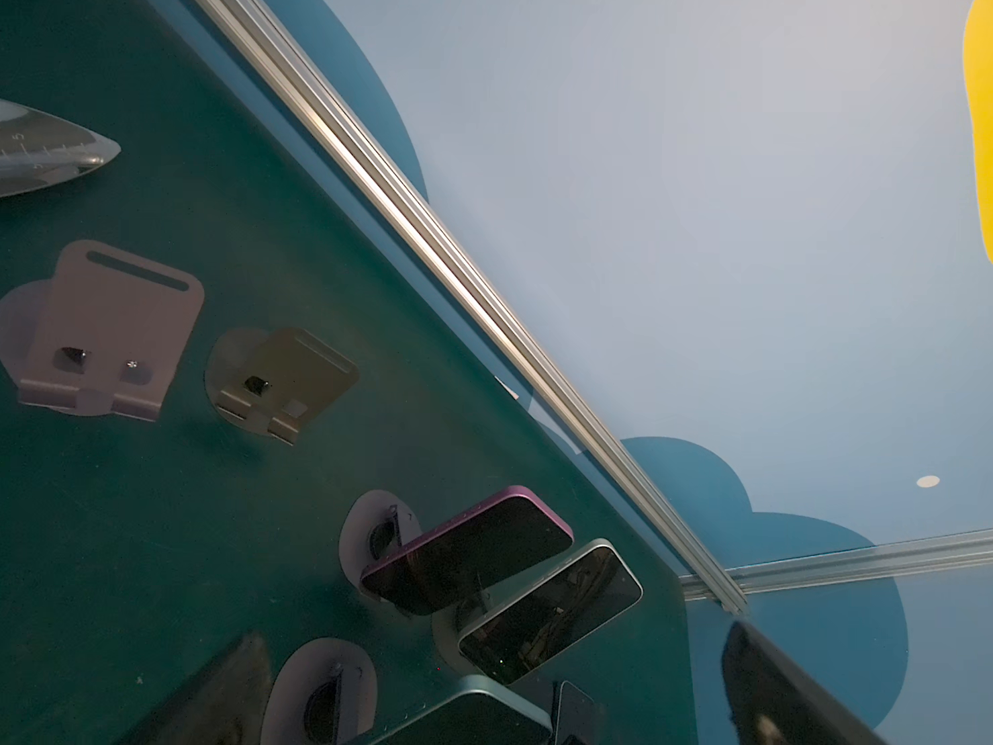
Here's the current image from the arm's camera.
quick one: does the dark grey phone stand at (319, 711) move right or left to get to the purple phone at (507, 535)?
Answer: Right
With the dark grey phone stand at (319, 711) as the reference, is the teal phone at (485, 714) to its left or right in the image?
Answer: Right
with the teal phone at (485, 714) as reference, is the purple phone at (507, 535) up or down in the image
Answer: Up
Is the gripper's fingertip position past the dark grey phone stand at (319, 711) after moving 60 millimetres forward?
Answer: No
